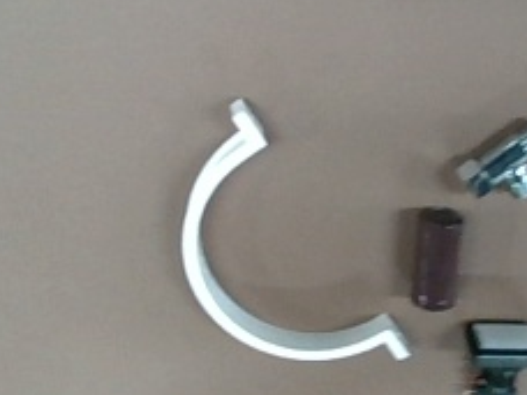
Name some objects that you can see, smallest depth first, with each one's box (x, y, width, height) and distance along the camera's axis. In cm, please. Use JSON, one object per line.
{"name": "white curved plastic part", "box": [183, 99, 226, 264], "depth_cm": 52.7}
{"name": "dark brown cylinder", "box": [411, 208, 54, 104], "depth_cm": 55.3}

